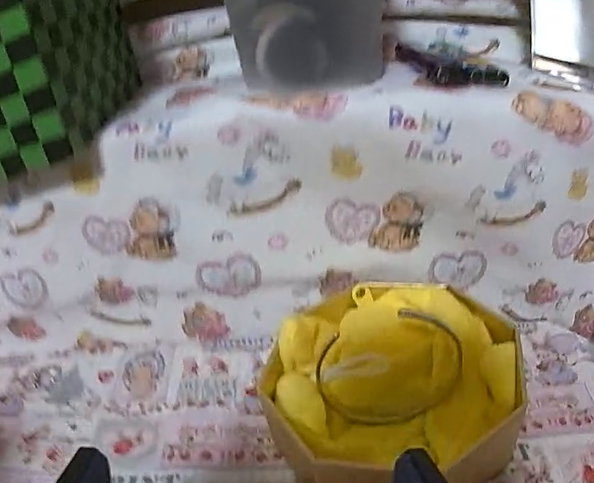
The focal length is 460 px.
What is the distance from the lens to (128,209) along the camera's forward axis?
0.743 feet

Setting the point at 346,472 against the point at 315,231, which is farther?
the point at 315,231

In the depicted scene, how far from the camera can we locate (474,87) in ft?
0.692

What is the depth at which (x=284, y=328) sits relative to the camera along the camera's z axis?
0.223 m

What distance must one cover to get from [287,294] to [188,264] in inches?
2.32

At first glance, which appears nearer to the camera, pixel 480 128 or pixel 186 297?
pixel 480 128

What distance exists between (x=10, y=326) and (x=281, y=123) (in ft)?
0.750

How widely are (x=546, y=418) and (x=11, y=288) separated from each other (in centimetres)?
32.6

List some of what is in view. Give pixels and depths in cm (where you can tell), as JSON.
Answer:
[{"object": "tan octagonal box", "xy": [394, 420], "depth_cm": 19.7}, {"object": "thin silver bangle", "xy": [387, 368]}, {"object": "translucent cup", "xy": [301, 0], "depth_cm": 19.6}]

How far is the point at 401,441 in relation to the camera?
0.186m

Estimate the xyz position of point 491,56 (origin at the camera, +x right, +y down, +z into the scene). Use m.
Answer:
(0.132, -0.132, 0.274)

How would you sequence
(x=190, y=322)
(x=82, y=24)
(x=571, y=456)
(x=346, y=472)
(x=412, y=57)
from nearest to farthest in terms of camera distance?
(x=346, y=472) < (x=571, y=456) < (x=82, y=24) < (x=412, y=57) < (x=190, y=322)

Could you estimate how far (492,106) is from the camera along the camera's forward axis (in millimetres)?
201

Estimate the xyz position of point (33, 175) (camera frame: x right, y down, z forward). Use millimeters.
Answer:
(-138, -41, 213)

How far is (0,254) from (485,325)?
27.8 centimetres

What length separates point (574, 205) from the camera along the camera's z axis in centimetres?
22.3

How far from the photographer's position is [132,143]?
211mm

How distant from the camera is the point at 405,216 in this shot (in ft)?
0.776
